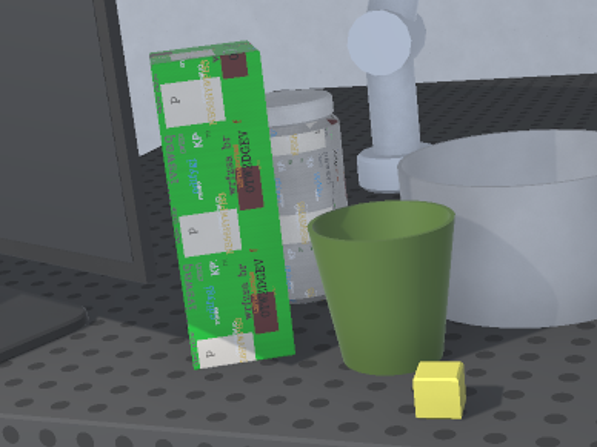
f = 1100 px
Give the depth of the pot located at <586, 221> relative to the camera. 693 millimeters
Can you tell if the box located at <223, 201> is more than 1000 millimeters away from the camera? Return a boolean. false
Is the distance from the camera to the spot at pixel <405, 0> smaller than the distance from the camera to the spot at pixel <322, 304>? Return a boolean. false
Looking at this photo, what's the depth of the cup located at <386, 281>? 636 millimeters
